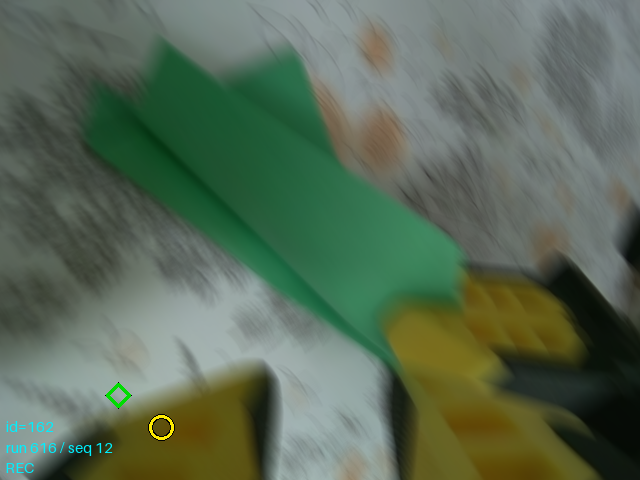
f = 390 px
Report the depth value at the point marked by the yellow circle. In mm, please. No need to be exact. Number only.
67
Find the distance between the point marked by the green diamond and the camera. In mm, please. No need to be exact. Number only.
114
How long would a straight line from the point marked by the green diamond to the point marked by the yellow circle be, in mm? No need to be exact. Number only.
59
